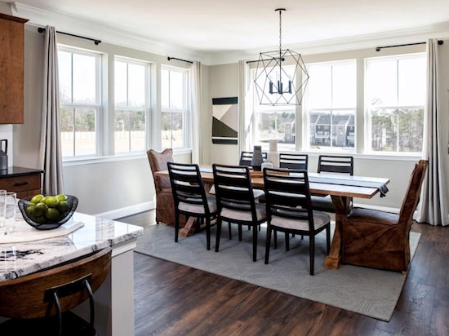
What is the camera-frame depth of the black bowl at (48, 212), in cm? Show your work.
Opposite edges: (18, 205), (77, 205)
Physical size across the view ≈ 27.3 cm
Size in pixels = 77 − 18 = 59 px
Focal length ≈ 380 px
Depth = focal length × physical size / size in pixels = 380 × 27.3 / 59 = 175.8 cm
